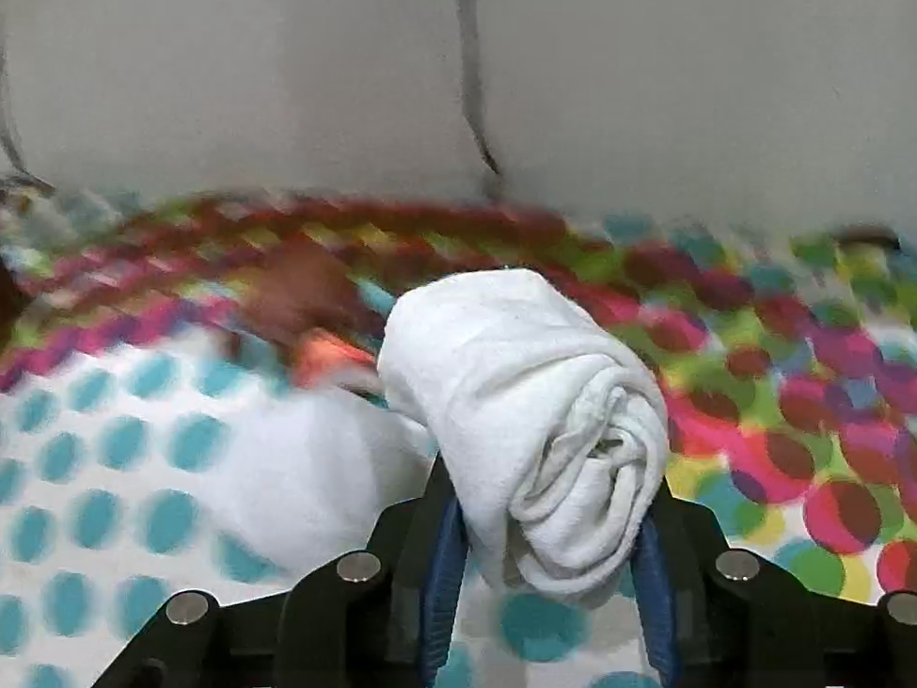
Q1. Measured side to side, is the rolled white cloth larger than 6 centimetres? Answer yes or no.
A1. No.

